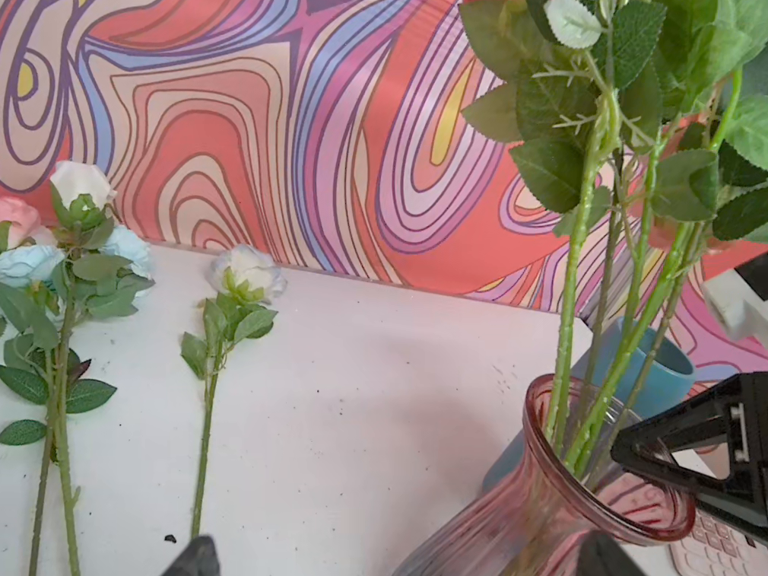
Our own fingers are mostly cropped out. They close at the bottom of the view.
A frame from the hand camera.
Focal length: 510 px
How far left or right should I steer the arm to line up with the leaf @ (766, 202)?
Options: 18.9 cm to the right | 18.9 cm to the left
18.9 cm to the right
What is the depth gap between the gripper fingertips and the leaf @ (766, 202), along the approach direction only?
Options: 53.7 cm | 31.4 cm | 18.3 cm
18.3 cm
